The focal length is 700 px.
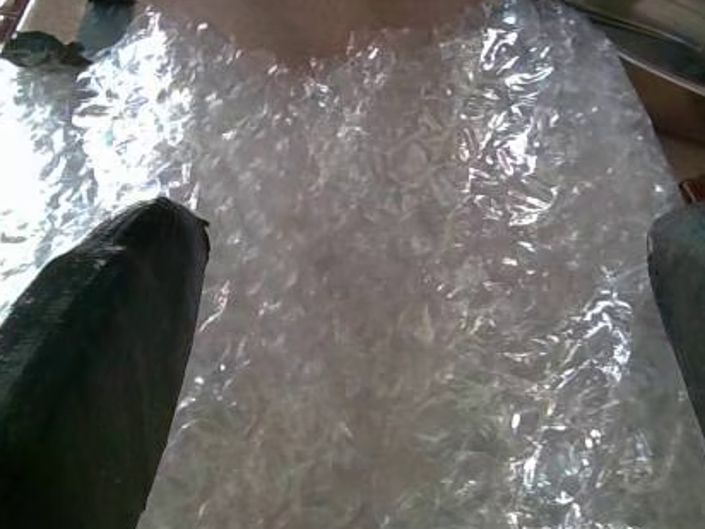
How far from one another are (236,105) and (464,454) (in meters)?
0.091

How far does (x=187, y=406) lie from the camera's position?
106mm

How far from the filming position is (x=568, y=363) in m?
0.108

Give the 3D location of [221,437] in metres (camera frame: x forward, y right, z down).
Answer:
(0.104, -0.019, 0.025)

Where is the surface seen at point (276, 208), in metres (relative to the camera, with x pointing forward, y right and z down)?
(0.132, -0.014, -0.011)

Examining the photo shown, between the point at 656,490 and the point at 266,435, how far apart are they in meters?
0.056

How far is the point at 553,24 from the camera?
0.153m

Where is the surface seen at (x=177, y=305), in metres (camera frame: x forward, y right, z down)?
(0.088, -0.022, 0.005)

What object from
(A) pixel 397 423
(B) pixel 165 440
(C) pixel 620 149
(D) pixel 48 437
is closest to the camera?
(D) pixel 48 437

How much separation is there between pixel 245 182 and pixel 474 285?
0.050m

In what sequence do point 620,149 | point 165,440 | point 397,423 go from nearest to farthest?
point 165,440, point 397,423, point 620,149

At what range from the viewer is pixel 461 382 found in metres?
0.110

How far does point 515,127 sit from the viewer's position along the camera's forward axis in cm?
14.0

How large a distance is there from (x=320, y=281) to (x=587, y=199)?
53 millimetres

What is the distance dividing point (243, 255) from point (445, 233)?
37 mm

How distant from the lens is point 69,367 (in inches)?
2.49

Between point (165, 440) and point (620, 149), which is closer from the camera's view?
point (165, 440)

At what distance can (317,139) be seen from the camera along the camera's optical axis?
0.478ft

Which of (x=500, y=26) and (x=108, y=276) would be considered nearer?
(x=108, y=276)

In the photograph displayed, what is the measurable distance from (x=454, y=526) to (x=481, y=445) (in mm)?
12

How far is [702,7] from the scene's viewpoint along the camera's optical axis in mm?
261

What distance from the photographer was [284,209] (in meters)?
0.132

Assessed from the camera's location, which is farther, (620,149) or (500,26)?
(500,26)
